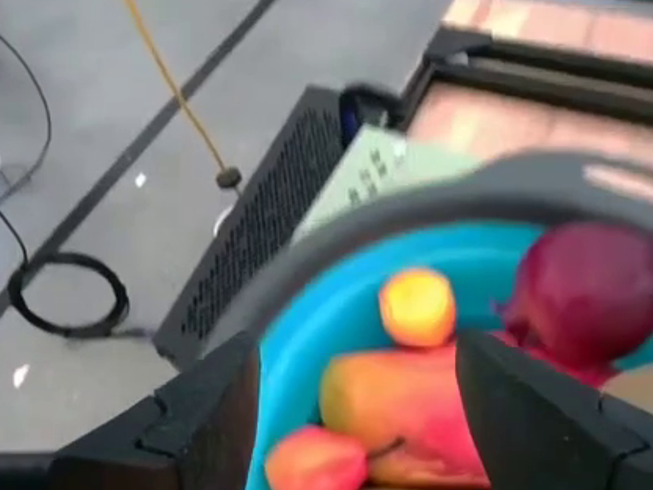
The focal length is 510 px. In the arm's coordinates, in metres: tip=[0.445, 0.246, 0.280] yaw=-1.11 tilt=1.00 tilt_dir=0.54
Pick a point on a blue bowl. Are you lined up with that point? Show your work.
Blue bowl: at (324, 322)
Where the gripper would land, going straight down: (368, 452)
Error right in the picture ~ -0.014 m
Error up in the picture ~ 0.050 m
Picture right, in the arm's axes = (cos(yaw), sin(yaw)) = (cos(-1.11), sin(-1.11)) = (0.445, -0.896)
Picture up, in the arm's axes = (-sin(yaw), cos(yaw)) = (0.896, 0.445)
Move = error right * picture right + error up * picture up = -0.014 * (0.445, -0.896) + 0.050 * (0.896, 0.445) = (0.039, 0.035) m
New position = tip + move = (0.445, 0.246) + (0.039, 0.035) = (0.484, 0.281) m
Length of the move = sqrt(0.039**2 + 0.035**2) = 0.052 m
Lined up (within 0.02 m)? 0.052 >= 0.02, so no
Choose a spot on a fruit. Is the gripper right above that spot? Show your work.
Fruit: at (316, 462)
Where the gripper would land, going straight down: (368, 452)
Error right in the picture ~ -0.017 m
Error up in the picture ~ -0.004 m
Picture right, in the arm's axes = (cos(yaw), sin(yaw)) = (cos(-1.11), sin(-1.11)) = (0.445, -0.896)
Picture up, in the arm's axes = (-sin(yaw), cos(yaw)) = (0.896, 0.445)
Move = error right * picture right + error up * picture up = -0.017 * (0.445, -0.896) + (-0.004) * (0.896, 0.445) = (-0.011, 0.013) m
New position = tip + move = (0.445, 0.246) + (-0.011, 0.013) = (0.434, 0.259) m
Length of the move = sqrt((-0.011)**2 + 0.013**2) = 0.017 m
Lined up (within 0.02 m)? 0.017 < 0.02, so yes
